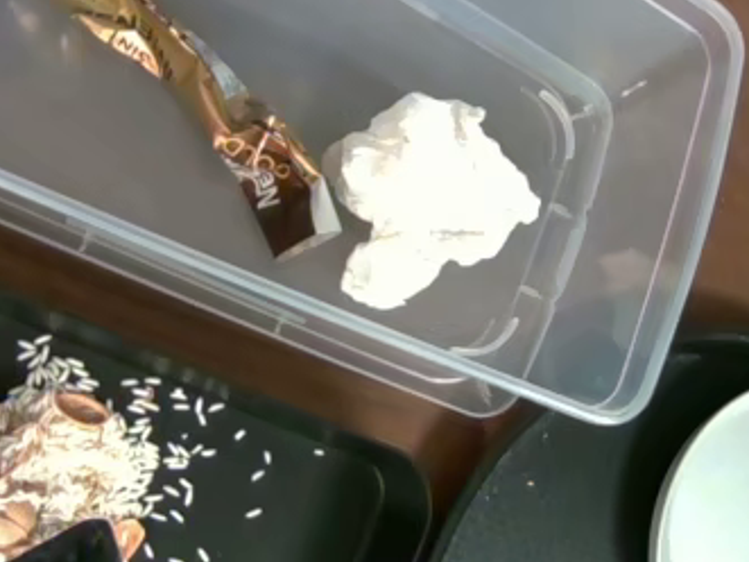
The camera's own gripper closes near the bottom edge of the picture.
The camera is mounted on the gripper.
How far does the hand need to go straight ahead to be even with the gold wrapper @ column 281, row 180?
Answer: Around 0.227 m forward.
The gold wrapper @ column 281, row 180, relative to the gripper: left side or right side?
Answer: Left!
